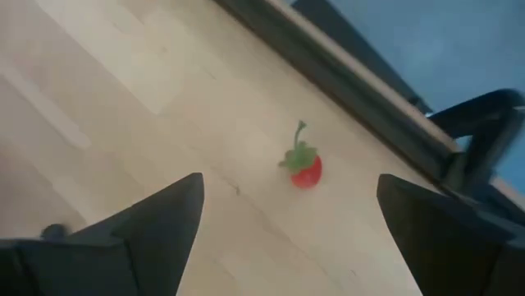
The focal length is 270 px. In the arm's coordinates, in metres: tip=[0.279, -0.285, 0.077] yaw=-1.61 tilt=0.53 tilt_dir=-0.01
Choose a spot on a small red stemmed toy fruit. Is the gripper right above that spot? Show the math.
Small red stemmed toy fruit: pixel (305, 170)
Spot straight below the gripper: (279, 194)
Error right in the image ≈ 0.018 m
Error up in the image ≈ 0.016 m
Image right, in the arm's axes = (cos(yaw), sin(yaw)) = (cos(-1.61), sin(-1.61)) = (-0.039, -0.999)
Image up, in the arm's axes = (-sin(yaw), cos(yaw)) = (0.999, -0.039)
Move = error right * image right + error up * image up = 0.018 * (-0.039, -0.999) + 0.016 * (0.999, -0.039) = (0.015, -0.019) m
New position = tip + move = (0.279, -0.285) + (0.015, -0.019) = (0.294, -0.304) m
Length of the move = sqrt(0.015^2 + (-0.019)^2) = 0.024 m
Lined up (within 0.02 m)? 0.024 >= 0.02, so no
